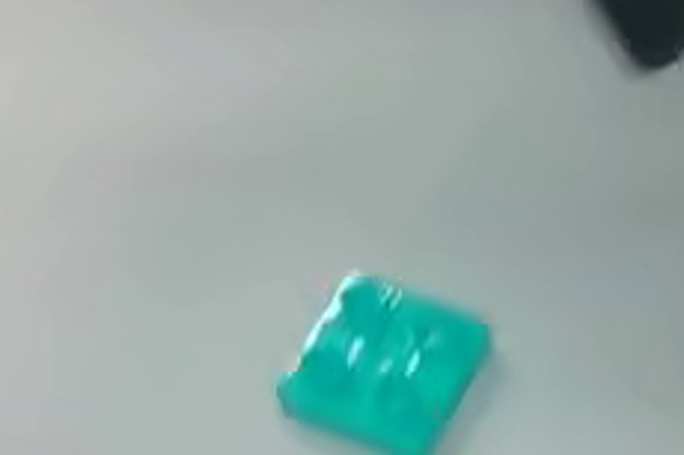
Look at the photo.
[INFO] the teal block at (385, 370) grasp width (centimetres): 3.3
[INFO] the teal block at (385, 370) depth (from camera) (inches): 13.7
